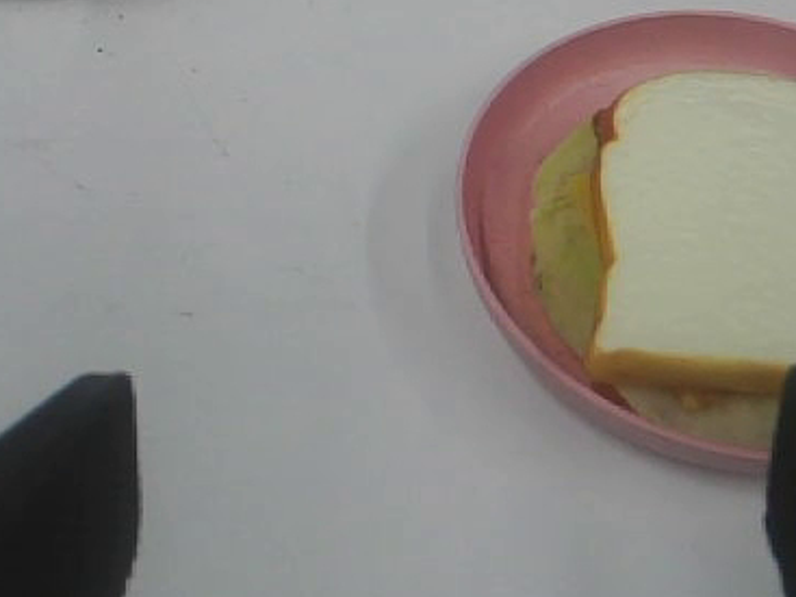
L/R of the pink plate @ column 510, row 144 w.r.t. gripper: Right.
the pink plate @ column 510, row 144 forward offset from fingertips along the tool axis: 31.5 centimeters.
